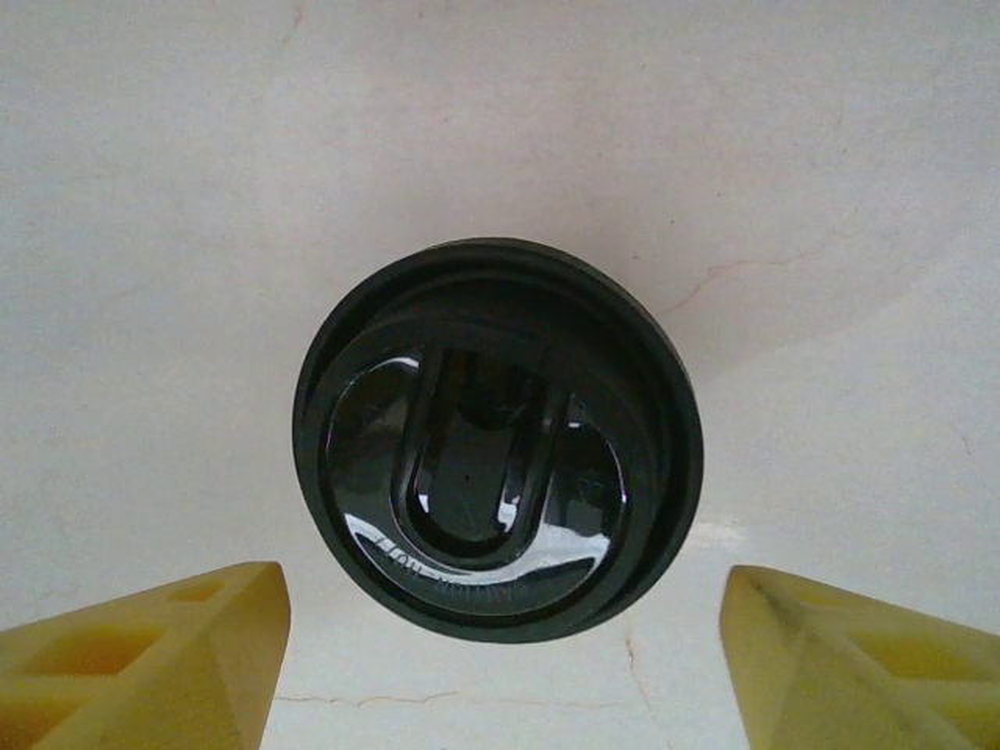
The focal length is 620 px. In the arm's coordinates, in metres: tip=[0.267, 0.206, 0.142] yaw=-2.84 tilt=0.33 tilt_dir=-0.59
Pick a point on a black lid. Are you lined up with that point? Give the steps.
Black lid: at (497, 430)
Spot straight below the gripper: (531, 526)
Error right in the picture ~ -0.007 m
Error up in the picture ~ 0.019 m
Picture right, in the arm's axes = (cos(yaw), sin(yaw)) = (cos(-2.84), sin(-2.84)) = (-0.955, -0.297)
Picture up, in the arm's axes = (-sin(yaw), cos(yaw)) = (0.297, -0.955)
Move = error right * picture right + error up * picture up = -0.007 * (-0.955, -0.297) + 0.019 * (0.297, -0.955) = (0.012, -0.016) m
New position = tip + move = (0.267, 0.206) + (0.012, -0.016) = (0.279, 0.190) m
Length of the move = sqrt(0.012**2 + (-0.016)**2) = 0.02000 m
Lined up (within 0.02 m)? 0.02000 >= 0.02, so no
